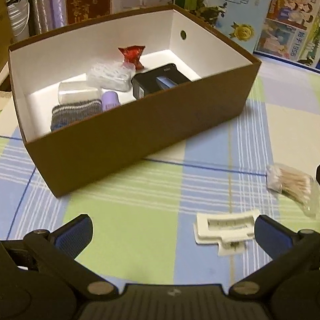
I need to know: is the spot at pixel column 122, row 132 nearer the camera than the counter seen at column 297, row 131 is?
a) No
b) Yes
b
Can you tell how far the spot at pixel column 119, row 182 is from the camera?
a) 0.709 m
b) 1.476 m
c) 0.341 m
c
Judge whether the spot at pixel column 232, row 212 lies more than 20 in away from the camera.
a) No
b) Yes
a
